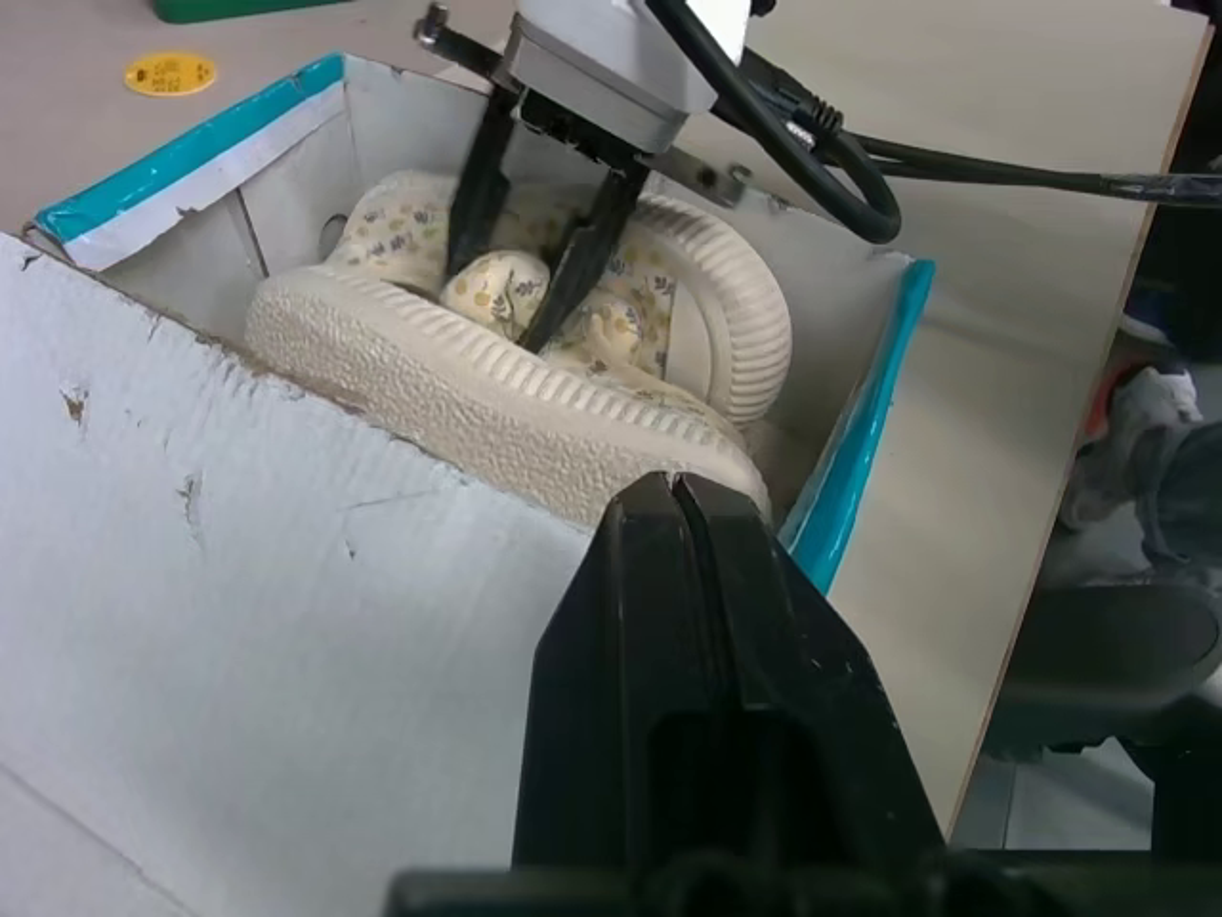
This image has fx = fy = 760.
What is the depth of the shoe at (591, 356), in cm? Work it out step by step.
Actual size ~ 15.6 cm
Opposite edges: (249, 324), (783, 375)
Apparent size = sqrt((783 - 249)**2 + (375 - 324)**2) = 536 px
Distance = focal length * actual size / apparent size = 760 * 15.6 / 536 = 22.1 cm
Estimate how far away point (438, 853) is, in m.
0.14
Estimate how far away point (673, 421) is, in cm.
18.8
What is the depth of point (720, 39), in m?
0.16
